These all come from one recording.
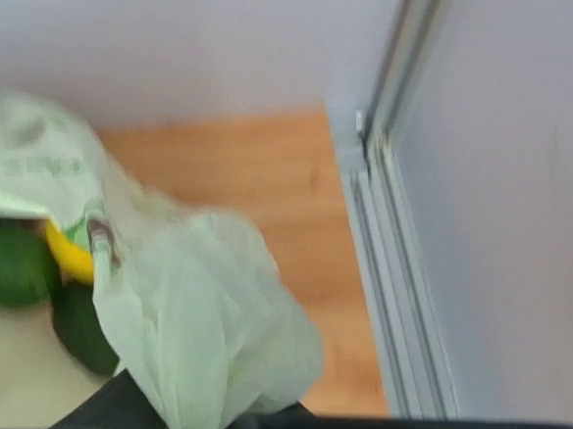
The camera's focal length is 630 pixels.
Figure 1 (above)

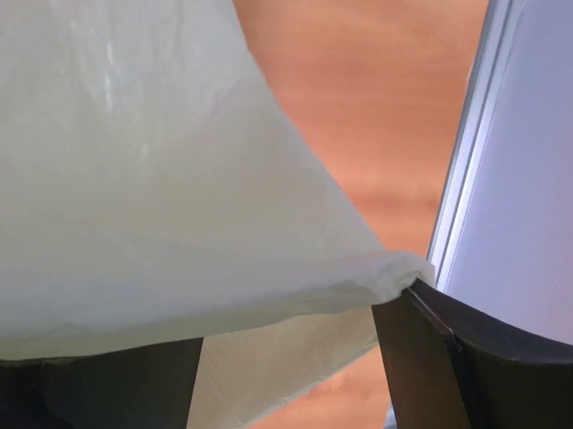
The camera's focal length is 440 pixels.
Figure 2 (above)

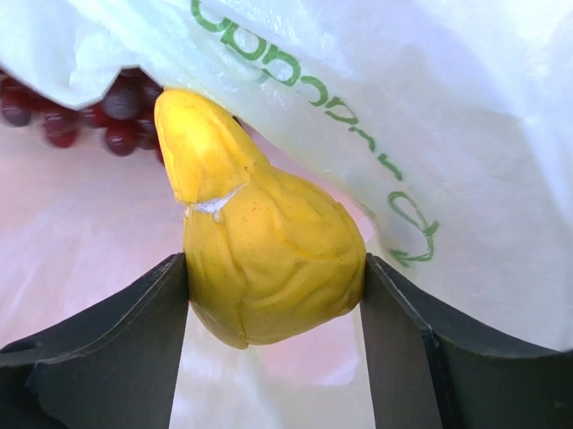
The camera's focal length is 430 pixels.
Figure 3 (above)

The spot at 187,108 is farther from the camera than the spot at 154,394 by 0.040m.
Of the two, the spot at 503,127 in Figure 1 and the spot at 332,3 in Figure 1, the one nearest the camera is the spot at 503,127 in Figure 1.
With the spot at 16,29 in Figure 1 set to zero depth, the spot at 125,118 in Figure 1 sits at 0.124m.
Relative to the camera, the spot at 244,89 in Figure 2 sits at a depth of 0.242m.
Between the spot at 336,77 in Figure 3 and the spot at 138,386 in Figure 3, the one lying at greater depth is the spot at 336,77 in Figure 3.
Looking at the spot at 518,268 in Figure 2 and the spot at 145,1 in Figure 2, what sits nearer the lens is the spot at 145,1 in Figure 2.
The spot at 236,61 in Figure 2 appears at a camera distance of 0.238m.
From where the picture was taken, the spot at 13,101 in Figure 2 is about 0.206m away.
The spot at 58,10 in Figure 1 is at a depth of 0.475m.
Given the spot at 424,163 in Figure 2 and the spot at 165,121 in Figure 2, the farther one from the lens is the spot at 424,163 in Figure 2.
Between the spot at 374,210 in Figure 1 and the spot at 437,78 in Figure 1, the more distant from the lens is the spot at 374,210 in Figure 1.
